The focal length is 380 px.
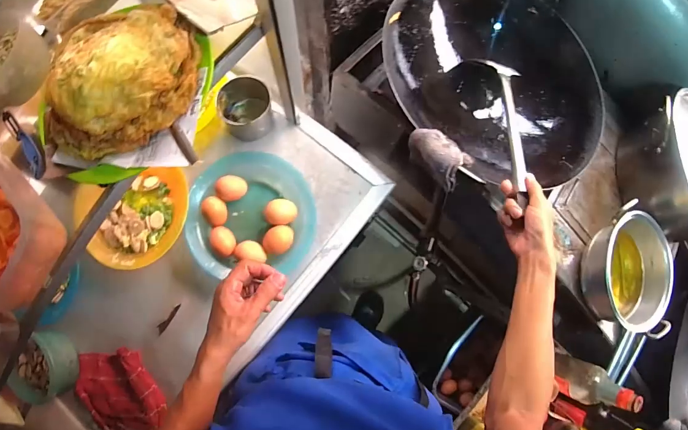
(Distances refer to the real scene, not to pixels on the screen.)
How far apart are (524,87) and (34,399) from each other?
1197 millimetres

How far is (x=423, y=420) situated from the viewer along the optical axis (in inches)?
11.56

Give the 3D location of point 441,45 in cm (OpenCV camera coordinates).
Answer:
(18.9, -31.2, 63.1)

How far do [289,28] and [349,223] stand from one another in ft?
1.131

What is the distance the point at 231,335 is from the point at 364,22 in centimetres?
63.4

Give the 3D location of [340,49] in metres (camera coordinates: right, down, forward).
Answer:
(0.002, -0.333, 0.711)

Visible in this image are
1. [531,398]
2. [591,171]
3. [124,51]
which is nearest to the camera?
[124,51]

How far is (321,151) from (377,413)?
1.495ft

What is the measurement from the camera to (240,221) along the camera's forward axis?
2.012ft

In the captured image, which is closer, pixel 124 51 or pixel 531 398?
pixel 124 51

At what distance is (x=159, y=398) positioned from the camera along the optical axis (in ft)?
1.797

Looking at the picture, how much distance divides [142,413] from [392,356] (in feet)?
1.475

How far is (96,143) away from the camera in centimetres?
30.2

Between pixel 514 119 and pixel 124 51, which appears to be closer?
pixel 124 51

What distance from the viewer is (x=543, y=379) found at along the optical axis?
14.89 inches

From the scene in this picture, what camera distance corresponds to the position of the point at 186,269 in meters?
0.598

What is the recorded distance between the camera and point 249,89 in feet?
2.124

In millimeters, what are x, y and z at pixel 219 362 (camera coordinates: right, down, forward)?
(-147, 178, 411)

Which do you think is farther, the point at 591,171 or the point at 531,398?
the point at 591,171

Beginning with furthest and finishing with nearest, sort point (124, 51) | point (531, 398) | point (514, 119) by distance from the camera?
point (514, 119) → point (531, 398) → point (124, 51)

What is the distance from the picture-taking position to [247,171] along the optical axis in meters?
0.622

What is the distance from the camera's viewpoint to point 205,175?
600 mm

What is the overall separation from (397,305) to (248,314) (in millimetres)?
950
